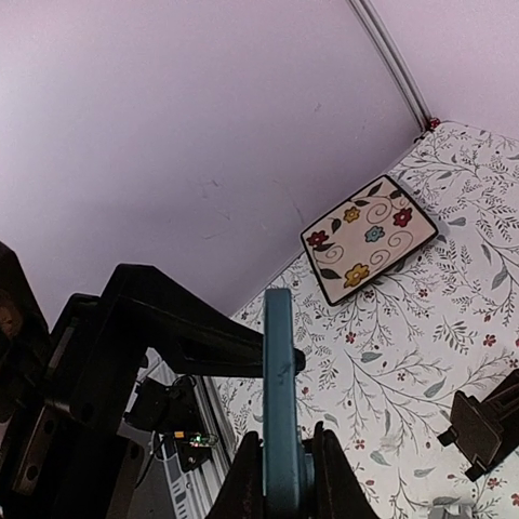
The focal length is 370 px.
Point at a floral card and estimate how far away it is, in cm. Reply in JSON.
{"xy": [376, 227], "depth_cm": 63.1}
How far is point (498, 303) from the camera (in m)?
0.42
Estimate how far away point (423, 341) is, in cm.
46.3
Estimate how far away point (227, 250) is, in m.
0.75
